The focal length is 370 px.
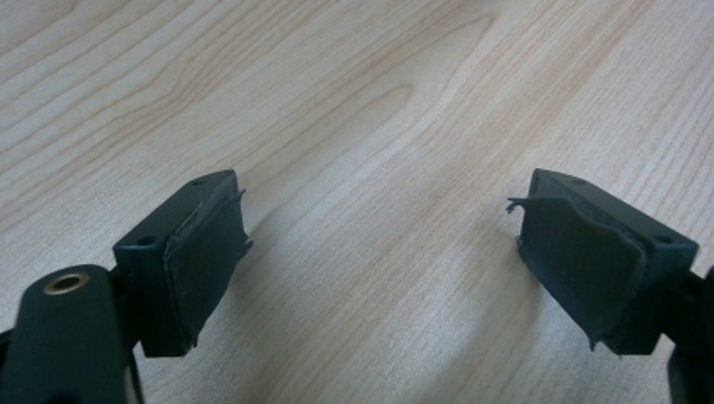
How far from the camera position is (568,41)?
0.13 metres

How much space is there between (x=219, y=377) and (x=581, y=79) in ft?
0.48

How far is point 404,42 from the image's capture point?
0.438 feet

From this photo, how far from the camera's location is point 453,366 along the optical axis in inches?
3.62

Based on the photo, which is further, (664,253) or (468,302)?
(468,302)

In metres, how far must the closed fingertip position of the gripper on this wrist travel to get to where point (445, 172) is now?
0.02

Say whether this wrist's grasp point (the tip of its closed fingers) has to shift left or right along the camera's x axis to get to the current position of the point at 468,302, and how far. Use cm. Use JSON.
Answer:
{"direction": "right", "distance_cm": 2.0}

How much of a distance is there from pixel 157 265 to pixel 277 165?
5.6cm

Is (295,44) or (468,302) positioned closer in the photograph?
(468,302)

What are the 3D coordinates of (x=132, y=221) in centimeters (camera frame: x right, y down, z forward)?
(-6.6, 0.6, 10.6)

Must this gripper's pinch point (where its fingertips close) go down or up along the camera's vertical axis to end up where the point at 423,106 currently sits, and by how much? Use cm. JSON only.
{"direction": "up", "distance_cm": 3.4}

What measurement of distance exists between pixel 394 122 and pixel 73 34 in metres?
0.12

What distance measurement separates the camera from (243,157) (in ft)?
0.38

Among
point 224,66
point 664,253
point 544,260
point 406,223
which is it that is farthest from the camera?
point 224,66

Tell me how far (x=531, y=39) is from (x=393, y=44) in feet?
0.17

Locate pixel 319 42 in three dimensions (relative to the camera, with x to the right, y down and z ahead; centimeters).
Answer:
(-1.4, -5.8, 13.3)

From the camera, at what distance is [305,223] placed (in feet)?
0.35

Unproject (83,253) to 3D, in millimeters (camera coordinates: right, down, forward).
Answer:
(-77, 14, 102)

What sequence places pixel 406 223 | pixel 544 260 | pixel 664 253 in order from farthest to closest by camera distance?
1. pixel 406 223
2. pixel 544 260
3. pixel 664 253

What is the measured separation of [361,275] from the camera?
101 millimetres

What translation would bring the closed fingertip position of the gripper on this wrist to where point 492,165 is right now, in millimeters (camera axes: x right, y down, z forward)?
(32, -13, 2)

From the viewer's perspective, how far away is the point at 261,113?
0.12 m

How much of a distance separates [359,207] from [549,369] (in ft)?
0.21

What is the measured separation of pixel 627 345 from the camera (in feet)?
0.22

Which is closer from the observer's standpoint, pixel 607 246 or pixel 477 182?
pixel 607 246

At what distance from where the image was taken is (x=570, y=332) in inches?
3.74

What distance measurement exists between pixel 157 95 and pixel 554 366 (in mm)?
146
